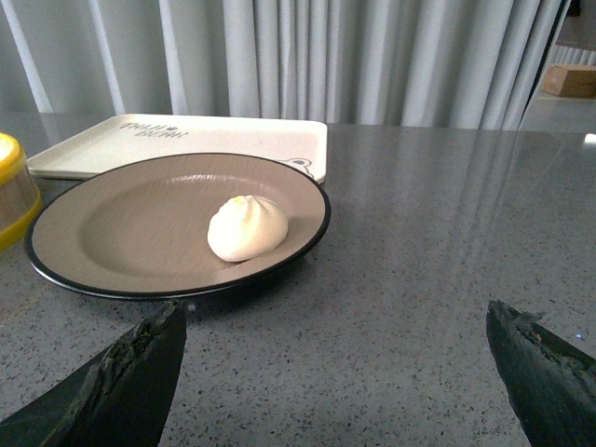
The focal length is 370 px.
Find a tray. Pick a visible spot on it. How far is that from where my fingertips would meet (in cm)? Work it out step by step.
Where the fingertips would meet: at (327, 311), depth ≈ 10.0 cm
Tray: at (123, 140), depth ≈ 59.5 cm
Ahead = object depth − fingertip depth = 59.5 − 10.0 = 49.5 cm
Right of the fingertips ≈ -29.0 cm
Down from the fingertips ≈ -16.5 cm
Total distance = √(ahead² + right² + down²) = √(49.5² + (-29.0)² + (-16.5)²) = 59.7 cm
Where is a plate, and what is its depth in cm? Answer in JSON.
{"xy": [123, 237], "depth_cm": 30.0}
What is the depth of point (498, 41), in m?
0.61
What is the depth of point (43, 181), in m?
0.45
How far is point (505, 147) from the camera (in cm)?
59.4
